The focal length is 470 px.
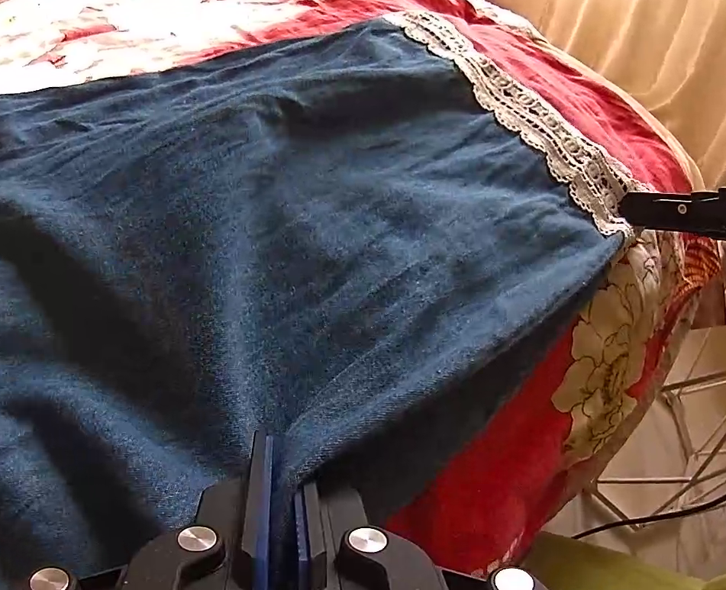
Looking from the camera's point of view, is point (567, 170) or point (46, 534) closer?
point (46, 534)

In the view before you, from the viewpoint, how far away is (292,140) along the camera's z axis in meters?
0.18

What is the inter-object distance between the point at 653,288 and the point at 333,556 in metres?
0.24

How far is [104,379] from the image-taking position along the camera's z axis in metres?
0.11

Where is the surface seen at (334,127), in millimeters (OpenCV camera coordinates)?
(-10, -70, 190)

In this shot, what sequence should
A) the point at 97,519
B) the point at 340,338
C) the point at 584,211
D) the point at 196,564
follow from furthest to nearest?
1. the point at 584,211
2. the point at 340,338
3. the point at 97,519
4. the point at 196,564

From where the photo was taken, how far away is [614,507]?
0.67 meters

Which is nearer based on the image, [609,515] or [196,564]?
[196,564]

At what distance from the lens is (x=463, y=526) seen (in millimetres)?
144

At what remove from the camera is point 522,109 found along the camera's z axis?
247 mm

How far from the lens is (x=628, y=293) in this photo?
0.733 ft

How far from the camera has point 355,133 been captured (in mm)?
195

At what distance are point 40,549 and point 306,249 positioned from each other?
0.389 ft

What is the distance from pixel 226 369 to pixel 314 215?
0.214ft

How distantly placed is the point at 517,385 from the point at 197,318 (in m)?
0.11

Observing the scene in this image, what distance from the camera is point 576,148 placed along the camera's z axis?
241 mm

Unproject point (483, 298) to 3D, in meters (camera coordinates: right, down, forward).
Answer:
(0.041, 0.001, 0.157)

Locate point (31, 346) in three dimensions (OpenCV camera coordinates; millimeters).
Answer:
(-92, 13, 108)

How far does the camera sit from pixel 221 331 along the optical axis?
12.5 cm

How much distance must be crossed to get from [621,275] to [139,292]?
0.22 meters

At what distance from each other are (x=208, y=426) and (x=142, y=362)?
26 millimetres

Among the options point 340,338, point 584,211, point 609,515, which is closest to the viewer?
point 340,338

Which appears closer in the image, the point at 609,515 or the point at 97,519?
the point at 97,519
